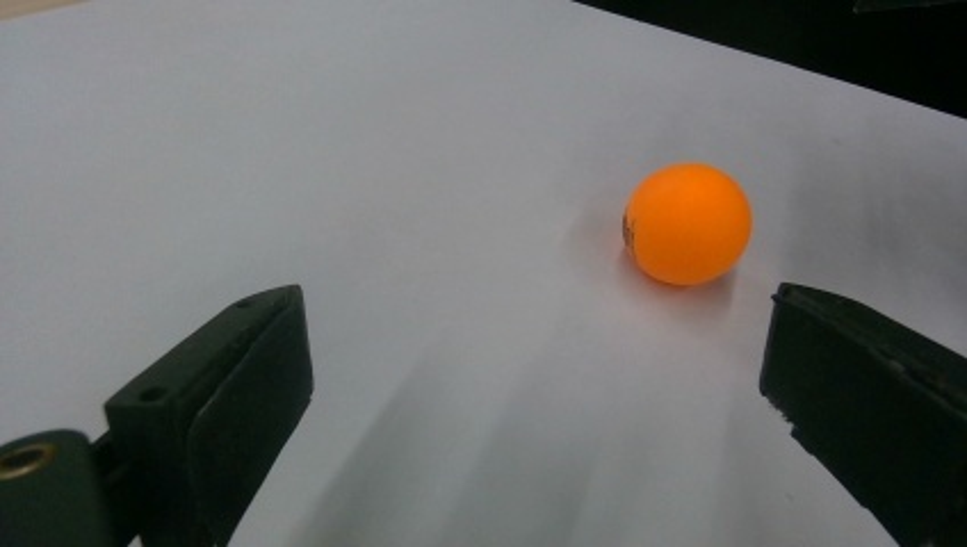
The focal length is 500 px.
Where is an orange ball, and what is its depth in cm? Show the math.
Location: (689, 210)
Edges: (623, 224), (751, 224)
Apparent span = 751 − 623 = 128 px
Physical span ≈ 3.9 cm
Depth = focal length × physical span ÷ apparent span = 500 × 3.9 ÷ 128 = 15.2 cm
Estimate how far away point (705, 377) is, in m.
0.150
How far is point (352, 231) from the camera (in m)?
0.176
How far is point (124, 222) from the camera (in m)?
0.167
